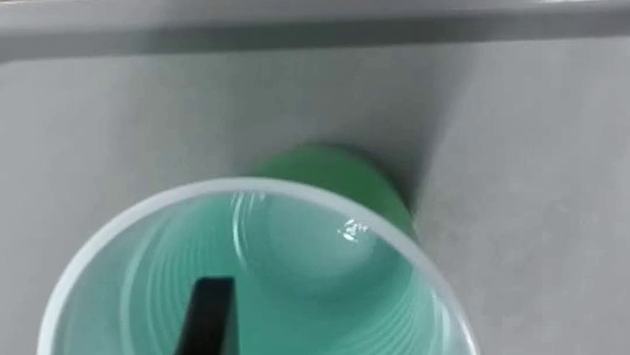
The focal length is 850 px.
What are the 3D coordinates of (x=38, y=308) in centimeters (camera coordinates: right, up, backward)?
(-10.0, -4.7, -30.5)

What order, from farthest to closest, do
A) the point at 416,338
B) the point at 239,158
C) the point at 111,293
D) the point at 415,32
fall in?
the point at 239,158 > the point at 415,32 > the point at 416,338 > the point at 111,293

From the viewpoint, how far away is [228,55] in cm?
27.5

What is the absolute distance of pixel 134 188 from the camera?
0.289 meters

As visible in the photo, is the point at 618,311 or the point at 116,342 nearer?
the point at 116,342

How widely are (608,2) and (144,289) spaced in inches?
5.95

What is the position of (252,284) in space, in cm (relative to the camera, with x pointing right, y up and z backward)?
(-2.1, -3.6, -28.4)

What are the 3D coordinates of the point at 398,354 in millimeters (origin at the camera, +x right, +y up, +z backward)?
(23, -50, -239)

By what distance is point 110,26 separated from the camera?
26.4 centimetres

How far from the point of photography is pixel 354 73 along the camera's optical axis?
27.2 cm

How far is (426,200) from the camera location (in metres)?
0.279

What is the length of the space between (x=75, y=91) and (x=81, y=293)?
128 millimetres

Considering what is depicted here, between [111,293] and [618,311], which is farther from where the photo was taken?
[618,311]

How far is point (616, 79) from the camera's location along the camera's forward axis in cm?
26.3

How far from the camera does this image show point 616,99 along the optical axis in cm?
26.4

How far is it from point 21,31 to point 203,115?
62 mm

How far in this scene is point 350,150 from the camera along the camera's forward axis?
27.8 centimetres

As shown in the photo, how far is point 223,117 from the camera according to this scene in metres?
0.280

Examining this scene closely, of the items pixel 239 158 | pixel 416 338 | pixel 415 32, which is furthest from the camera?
pixel 239 158

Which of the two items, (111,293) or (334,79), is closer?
(111,293)

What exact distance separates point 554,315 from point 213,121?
0.426 ft

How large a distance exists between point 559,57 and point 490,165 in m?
0.039

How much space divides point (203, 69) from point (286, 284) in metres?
0.076
